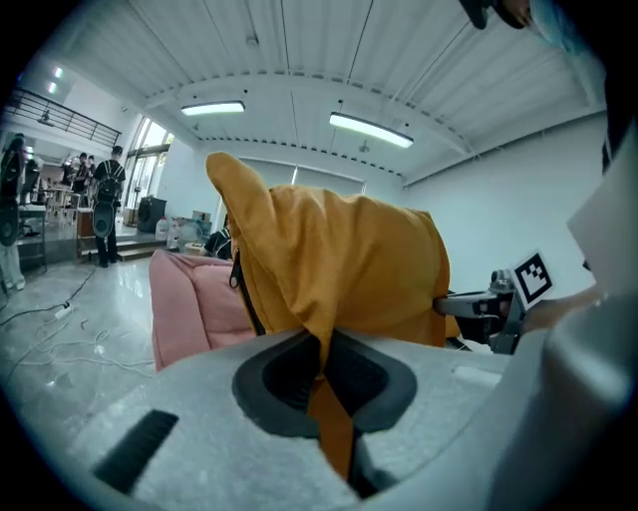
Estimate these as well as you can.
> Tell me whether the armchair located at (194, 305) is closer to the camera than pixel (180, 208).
Yep.
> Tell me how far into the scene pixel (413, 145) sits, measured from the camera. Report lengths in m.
2.06 m.
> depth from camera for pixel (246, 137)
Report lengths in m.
2.86 m.
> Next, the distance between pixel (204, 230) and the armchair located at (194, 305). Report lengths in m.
3.56 m.
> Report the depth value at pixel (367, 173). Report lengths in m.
3.42 m.
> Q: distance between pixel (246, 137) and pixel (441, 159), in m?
4.18 m.
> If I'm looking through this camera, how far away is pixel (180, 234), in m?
2.72 m.
